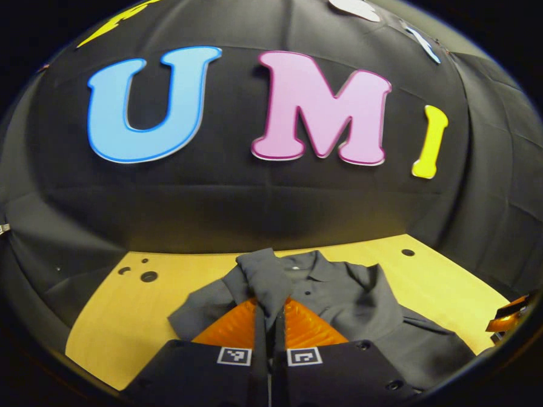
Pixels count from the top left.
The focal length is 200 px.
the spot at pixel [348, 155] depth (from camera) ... 43 cm
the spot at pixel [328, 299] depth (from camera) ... 37 cm
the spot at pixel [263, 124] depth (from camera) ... 38 cm
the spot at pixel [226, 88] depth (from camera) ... 33 cm
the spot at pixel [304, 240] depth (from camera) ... 56 cm
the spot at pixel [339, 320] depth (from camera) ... 28 cm
